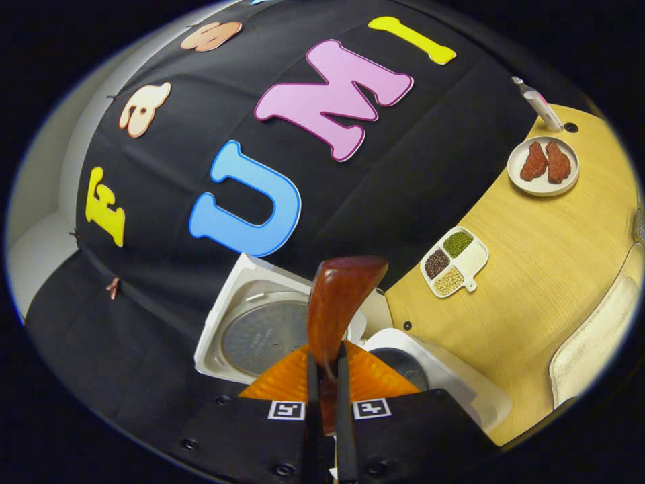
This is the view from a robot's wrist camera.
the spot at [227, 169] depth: 51.9 cm
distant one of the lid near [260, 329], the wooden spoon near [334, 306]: the lid
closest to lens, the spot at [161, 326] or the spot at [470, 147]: the spot at [470, 147]
